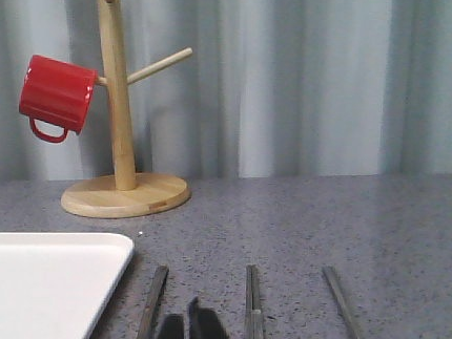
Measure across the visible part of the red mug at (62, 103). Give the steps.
Actual size ≈ 6.8 cm
Edges: (21, 92), (88, 110)
Size in pixels = √((88 − 21)² + (110 − 92)²) = 69 px
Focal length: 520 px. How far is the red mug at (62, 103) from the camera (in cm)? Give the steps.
Depth = focal length × actual size ÷ size in pixels = 520 × 6.8 ÷ 69 = 51.2 cm
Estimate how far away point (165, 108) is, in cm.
65.9
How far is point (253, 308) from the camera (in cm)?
35.0
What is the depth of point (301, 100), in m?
0.647
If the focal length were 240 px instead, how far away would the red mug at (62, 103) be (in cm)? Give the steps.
Depth = focal length × actual size ÷ size in pixels = 240 × 6.8 ÷ 69 = 23.7 cm
